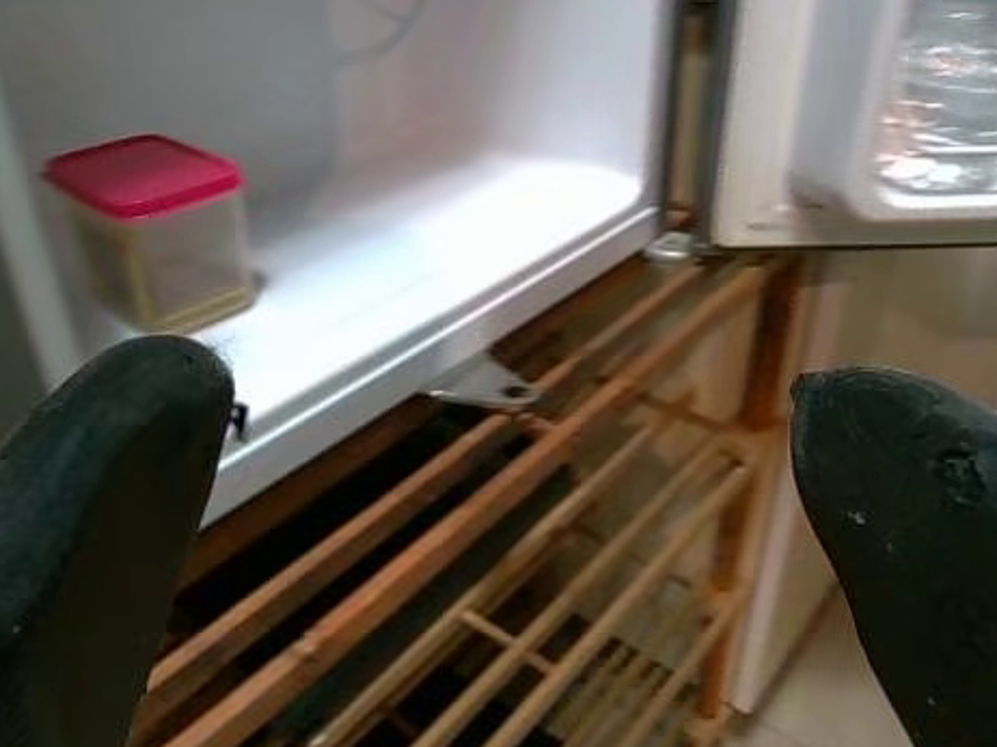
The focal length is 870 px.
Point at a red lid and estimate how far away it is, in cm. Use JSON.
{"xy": [147, 173], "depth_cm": 39.2}
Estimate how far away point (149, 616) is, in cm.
8.2
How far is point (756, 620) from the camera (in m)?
0.81
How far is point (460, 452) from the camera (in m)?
0.38
